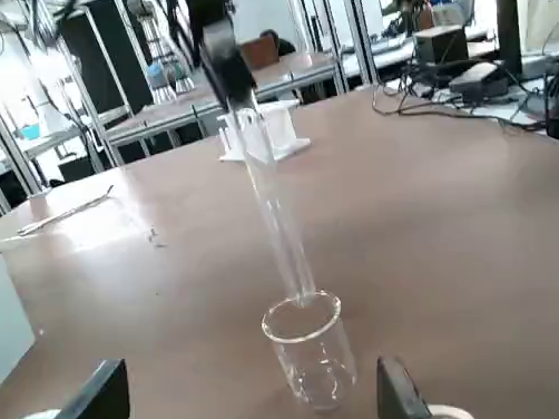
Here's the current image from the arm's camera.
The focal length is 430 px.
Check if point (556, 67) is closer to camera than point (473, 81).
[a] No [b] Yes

b

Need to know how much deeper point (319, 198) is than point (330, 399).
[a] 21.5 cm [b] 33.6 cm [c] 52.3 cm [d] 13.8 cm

b

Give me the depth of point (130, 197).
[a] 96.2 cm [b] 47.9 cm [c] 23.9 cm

a

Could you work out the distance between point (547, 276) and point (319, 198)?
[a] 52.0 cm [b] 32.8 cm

b

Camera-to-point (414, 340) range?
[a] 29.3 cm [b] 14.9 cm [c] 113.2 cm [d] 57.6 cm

a

